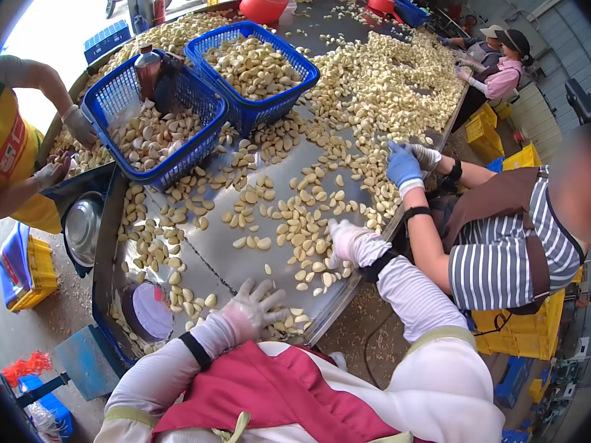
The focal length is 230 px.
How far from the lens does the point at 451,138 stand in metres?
2.130

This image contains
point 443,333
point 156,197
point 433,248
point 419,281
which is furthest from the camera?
point 156,197

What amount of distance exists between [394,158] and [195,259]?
532mm

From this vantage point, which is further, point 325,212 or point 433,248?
point 325,212

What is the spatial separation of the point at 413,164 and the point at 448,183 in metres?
0.182

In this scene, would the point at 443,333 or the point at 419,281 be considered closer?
the point at 443,333

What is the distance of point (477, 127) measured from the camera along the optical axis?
204.1 centimetres

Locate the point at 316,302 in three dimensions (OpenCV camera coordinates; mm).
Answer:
(49, 191, 505)

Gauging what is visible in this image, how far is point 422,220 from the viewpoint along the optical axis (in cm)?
42.4

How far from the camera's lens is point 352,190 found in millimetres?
610

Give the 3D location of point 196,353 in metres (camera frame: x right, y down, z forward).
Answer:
(-0.165, 0.217, 0.302)

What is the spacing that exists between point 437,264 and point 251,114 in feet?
1.673

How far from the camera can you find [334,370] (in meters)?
0.292

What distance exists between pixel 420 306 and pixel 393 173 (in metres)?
0.338

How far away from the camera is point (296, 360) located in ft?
0.724

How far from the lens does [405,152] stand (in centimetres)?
50.9

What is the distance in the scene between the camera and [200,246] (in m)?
0.471

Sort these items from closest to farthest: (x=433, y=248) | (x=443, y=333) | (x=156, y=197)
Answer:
(x=443, y=333) < (x=433, y=248) < (x=156, y=197)

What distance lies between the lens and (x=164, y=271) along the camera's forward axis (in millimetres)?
444

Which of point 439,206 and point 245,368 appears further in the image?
point 439,206

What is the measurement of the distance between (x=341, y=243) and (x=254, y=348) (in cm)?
24.9

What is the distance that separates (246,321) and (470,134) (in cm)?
327.4

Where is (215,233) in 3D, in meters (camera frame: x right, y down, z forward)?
(-0.178, 0.028, 0.484)
